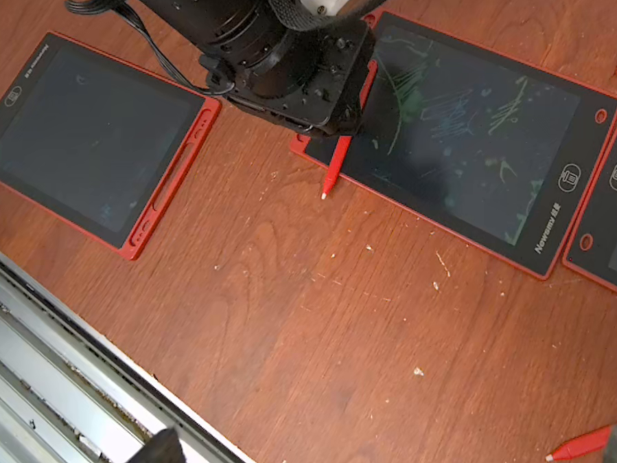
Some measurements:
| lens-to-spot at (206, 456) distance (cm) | 34.8 |
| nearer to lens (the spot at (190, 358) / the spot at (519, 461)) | spot at (519, 461) |
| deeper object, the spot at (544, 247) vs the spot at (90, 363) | spot at (90, 363) |
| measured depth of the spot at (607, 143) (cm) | 29.2 |
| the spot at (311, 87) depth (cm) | 27.8 |
